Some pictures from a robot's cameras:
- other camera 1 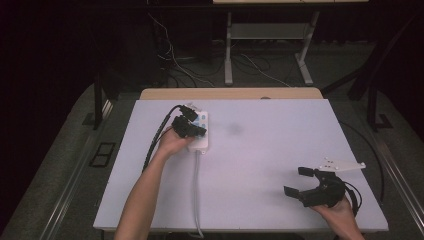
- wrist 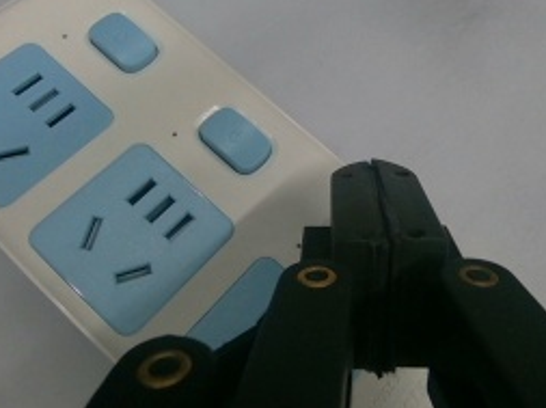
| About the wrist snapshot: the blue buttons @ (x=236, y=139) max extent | 19 millimeters. |
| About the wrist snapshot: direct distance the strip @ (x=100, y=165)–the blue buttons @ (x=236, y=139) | 33 millimeters. |
